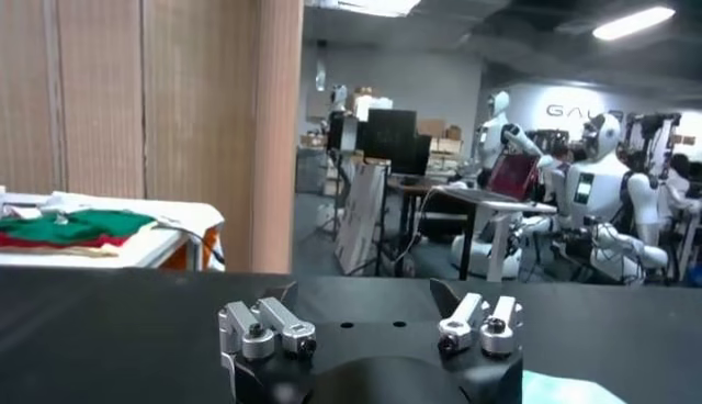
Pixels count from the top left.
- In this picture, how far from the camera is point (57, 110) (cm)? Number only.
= 170.8
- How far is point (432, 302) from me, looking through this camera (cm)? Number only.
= 56.7
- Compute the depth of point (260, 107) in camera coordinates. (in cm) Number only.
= 179.1
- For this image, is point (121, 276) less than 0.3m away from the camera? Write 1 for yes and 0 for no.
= 0
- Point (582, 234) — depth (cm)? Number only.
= 151.6
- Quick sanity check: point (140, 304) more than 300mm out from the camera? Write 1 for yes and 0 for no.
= 1
